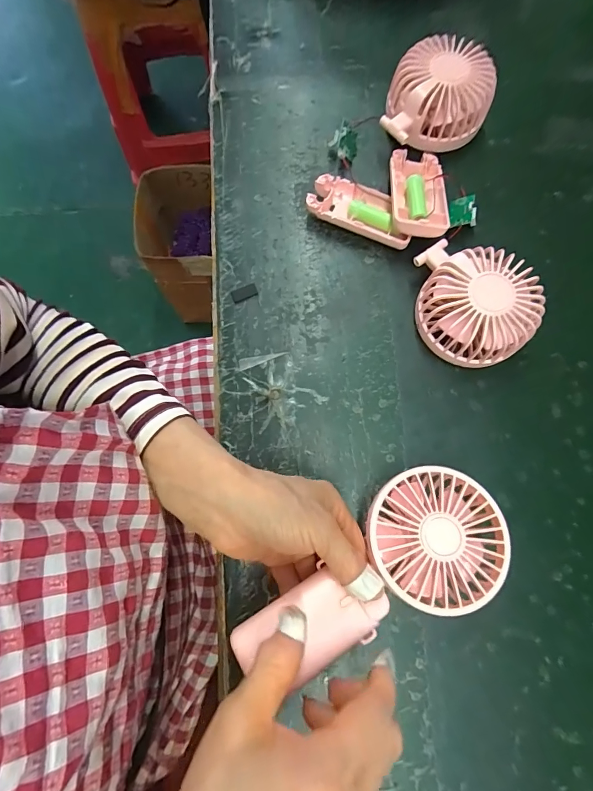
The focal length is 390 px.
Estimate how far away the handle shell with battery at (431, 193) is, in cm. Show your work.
Endpoints: (406, 150), (410, 236)
True size ≈ 7.4 cm
Size in pixels = √((410 − 406)² + (236 − 150)²) = 86 px
Depth = focal length × true size / size in pixels = 390 × 7.4 / 86 = 33.6 cm
